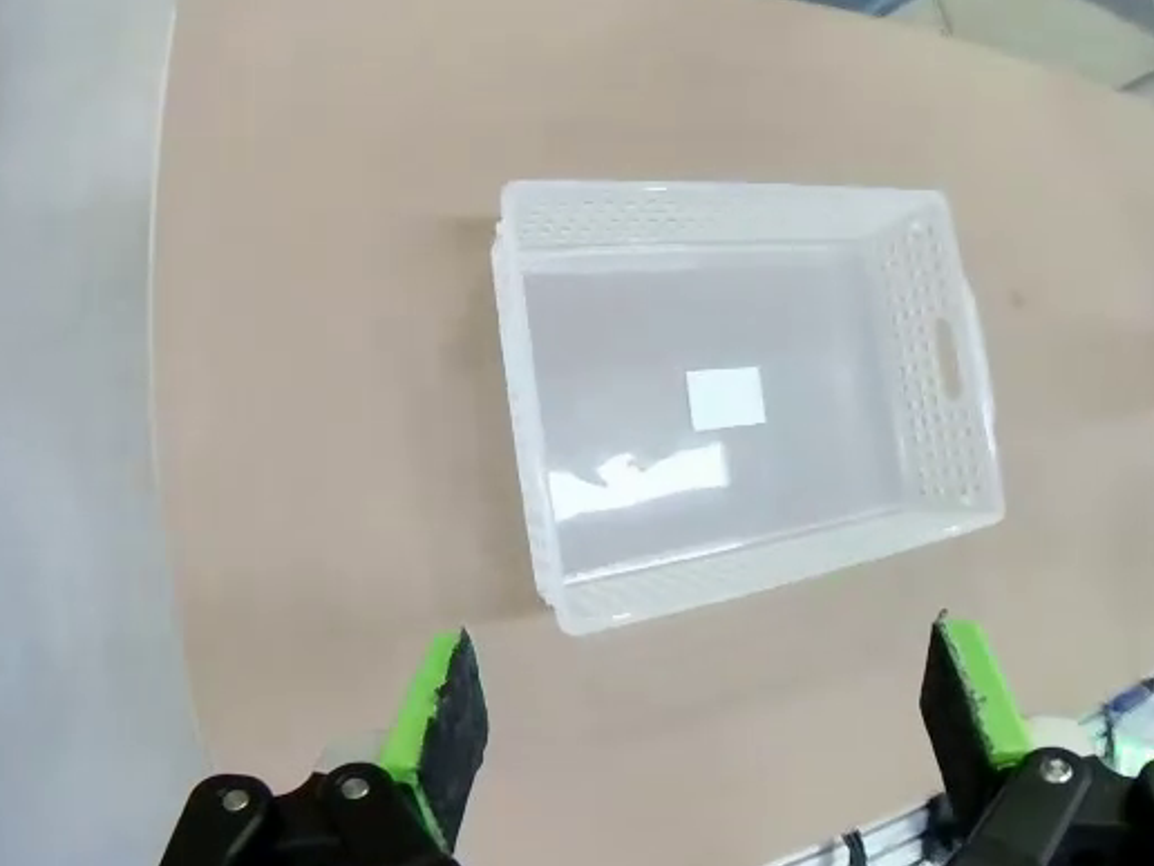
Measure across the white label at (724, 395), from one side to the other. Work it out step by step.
Physical span ≈ 3.3 cm
Opposite edges: (722, 369), (728, 425)
Span in pixels = √((728 - 722)² + (425 - 369)²) = 56 px
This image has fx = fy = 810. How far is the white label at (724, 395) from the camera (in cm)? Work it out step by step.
Distance from the camera = focal length × physical span / span in pixels = 810 × 3.3 / 56 = 47.7 cm
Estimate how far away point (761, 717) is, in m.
0.465
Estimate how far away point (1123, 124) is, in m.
0.720
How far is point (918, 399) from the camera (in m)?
0.528
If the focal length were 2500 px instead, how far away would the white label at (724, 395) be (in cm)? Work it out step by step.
Distance from the camera = focal length × physical span / span in pixels = 2500 × 3.3 / 56 = 147.3 cm
